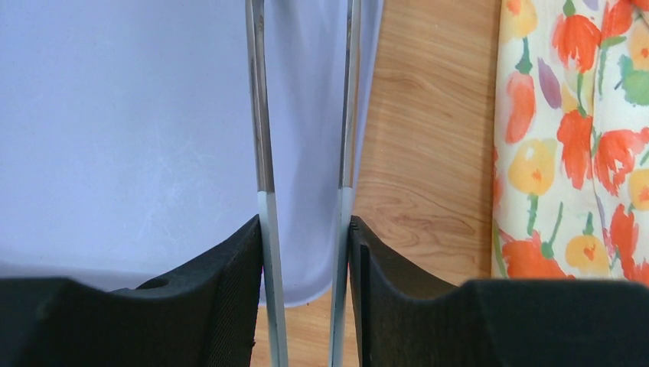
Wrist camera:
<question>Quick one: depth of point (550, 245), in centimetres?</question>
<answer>Roughly 18.4 cm.</answer>
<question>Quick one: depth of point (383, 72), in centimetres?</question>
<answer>Roughly 18.8 cm.</answer>
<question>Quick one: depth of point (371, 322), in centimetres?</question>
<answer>Roughly 7.4 cm.</answer>
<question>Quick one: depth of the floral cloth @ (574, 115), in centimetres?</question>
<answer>Roughly 19.1 cm.</answer>
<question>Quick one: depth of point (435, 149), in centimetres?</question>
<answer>Roughly 19.9 cm.</answer>
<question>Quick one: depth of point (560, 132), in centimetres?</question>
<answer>Roughly 18.7 cm.</answer>
